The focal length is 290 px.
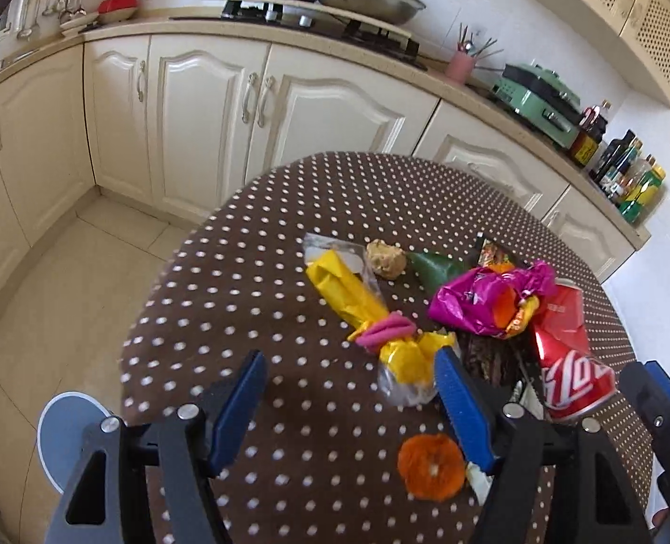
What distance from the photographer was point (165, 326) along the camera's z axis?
122mm

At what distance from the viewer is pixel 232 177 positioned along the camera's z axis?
0.80 meters

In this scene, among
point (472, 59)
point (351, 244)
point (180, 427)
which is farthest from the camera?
point (472, 59)

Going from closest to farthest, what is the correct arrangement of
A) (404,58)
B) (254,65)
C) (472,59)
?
1. (254,65)
2. (404,58)
3. (472,59)

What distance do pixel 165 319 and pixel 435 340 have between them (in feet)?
0.43

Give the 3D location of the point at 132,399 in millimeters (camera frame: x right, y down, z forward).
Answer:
(-89, 55, 95)

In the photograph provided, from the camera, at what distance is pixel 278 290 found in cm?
15.5

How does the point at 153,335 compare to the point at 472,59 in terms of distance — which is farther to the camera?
the point at 472,59

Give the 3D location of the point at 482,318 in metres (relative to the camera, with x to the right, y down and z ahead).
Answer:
(0.082, 0.026, 0.147)

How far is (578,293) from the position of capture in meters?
0.16

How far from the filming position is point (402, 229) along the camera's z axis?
0.729 feet

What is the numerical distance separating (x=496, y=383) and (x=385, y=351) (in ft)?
0.26

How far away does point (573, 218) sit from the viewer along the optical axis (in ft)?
1.94

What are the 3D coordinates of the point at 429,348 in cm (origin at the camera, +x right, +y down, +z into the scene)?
(4.4, 3.6, 12.9)

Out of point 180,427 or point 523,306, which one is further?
point 523,306

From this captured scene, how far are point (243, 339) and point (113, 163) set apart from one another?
1.19m

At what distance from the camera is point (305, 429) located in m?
0.11

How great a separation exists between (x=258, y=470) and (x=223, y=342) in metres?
0.06

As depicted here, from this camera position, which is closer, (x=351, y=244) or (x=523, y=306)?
(x=523, y=306)

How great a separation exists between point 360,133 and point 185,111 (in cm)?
50.9

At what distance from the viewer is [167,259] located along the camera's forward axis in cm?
93.6

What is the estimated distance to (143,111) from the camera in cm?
66.9

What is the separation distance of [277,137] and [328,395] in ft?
2.30
